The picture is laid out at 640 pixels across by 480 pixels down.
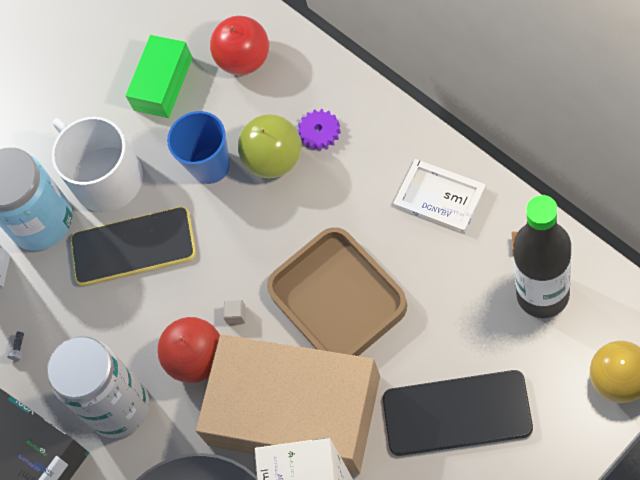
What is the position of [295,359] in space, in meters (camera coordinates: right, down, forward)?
(-0.027, 0.130, 1.510)

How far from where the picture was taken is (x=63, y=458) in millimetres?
1520

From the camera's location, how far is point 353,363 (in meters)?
1.498

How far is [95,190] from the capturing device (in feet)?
5.365

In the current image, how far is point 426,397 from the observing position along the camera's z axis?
1528 mm

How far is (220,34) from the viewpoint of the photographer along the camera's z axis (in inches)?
66.51

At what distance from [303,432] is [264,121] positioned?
0.380 metres

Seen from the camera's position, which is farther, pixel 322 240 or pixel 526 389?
pixel 322 240

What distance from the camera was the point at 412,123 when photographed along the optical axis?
1674 millimetres

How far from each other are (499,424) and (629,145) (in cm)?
62.4

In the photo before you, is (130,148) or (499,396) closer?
(499,396)

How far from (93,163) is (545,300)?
0.590 m

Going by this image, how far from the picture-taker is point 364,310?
62.42 inches

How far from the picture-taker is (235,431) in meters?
1.488

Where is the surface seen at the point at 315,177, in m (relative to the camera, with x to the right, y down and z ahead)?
(-0.005, -0.075, 1.665)

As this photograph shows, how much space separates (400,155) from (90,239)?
15.24 inches
